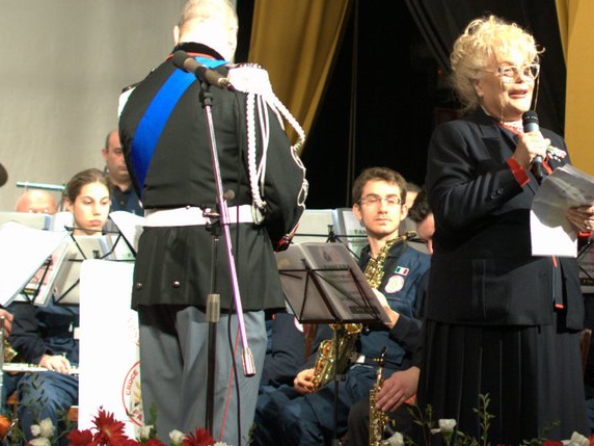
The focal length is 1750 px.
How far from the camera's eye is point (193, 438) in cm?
419

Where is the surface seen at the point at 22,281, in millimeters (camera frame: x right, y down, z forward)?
(-855, 179, 5646)

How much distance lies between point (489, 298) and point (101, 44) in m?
5.67

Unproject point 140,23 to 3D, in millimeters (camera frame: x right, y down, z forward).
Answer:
(-864, -1109, 9844)

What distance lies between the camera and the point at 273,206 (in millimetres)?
4675

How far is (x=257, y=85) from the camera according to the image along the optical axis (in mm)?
4371

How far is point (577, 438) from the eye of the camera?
14.4 feet

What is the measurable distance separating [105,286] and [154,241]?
2.33 ft

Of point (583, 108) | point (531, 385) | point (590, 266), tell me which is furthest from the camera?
point (583, 108)

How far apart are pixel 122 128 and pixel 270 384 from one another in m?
2.41

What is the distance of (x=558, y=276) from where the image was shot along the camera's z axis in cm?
450

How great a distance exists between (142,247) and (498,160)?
95cm

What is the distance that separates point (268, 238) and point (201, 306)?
11.6 inches

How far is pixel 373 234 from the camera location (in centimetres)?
688

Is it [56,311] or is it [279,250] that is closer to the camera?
[279,250]

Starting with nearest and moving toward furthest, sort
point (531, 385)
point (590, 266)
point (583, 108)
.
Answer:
1. point (531, 385)
2. point (590, 266)
3. point (583, 108)

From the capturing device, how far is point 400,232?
23.2 ft

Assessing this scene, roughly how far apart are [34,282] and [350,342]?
1.22m

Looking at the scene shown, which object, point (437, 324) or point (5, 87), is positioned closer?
point (437, 324)

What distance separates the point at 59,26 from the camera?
9615mm

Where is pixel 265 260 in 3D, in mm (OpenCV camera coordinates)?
(-82, 98, 4697)

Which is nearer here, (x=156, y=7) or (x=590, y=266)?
(x=590, y=266)

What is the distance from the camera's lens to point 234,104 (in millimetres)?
4592
